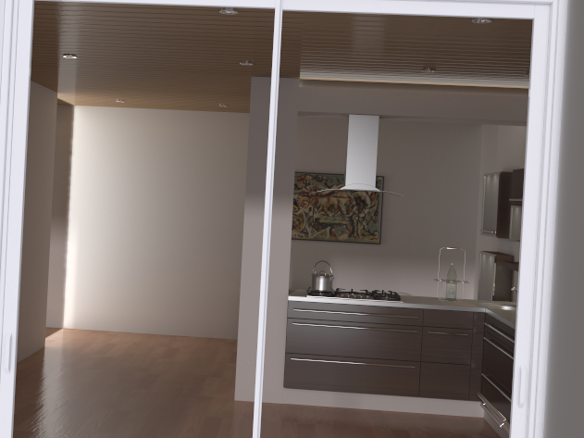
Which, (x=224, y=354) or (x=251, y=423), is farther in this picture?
(x=224, y=354)

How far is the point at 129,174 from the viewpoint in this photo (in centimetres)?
975

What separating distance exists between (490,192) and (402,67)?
2296mm

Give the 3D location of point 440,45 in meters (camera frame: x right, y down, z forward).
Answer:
(0.92, -1.08, 5.18)

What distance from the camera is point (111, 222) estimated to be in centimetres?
977

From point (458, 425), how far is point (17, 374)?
3.83m

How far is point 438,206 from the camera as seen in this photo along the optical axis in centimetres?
976

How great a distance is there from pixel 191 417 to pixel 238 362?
0.76 meters

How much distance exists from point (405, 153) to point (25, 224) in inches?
176

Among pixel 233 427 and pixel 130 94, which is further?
pixel 130 94

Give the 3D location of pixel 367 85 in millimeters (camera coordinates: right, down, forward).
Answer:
(623, -1102, 6829)

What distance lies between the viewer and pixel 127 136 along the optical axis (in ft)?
32.0

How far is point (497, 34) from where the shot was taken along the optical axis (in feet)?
15.7

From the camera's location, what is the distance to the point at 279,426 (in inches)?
243

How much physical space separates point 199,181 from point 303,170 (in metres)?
1.24

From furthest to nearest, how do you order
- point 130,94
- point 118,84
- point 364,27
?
1. point 130,94
2. point 118,84
3. point 364,27

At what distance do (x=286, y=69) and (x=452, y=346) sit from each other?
8.51 ft

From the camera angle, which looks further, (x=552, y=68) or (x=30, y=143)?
(x=30, y=143)

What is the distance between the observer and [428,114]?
6801mm

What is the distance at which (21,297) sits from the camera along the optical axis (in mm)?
7736

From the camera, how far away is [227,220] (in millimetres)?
9766

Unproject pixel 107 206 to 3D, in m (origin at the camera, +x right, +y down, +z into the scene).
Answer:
(-2.22, -0.16, 9.77)

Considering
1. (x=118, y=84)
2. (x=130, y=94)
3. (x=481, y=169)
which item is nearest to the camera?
(x=118, y=84)
